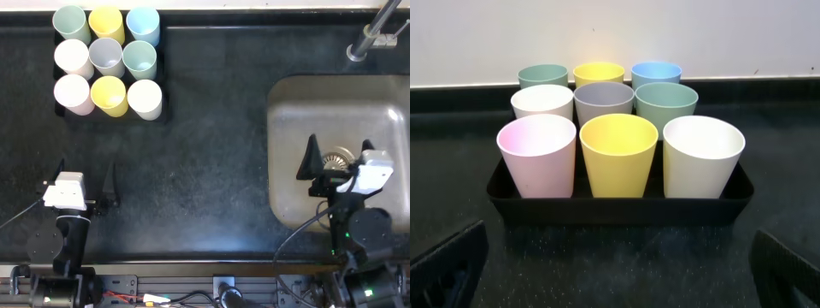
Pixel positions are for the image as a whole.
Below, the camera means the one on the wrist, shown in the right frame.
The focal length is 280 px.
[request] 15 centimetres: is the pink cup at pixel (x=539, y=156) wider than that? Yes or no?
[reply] No.
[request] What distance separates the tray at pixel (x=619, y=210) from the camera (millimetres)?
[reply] It's 276 millimetres away.
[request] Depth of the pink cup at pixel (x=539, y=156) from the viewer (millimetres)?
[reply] Estimated at 238 millimetres.
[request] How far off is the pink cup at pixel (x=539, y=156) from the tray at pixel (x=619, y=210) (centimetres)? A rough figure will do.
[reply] It comes to 10 centimetres.
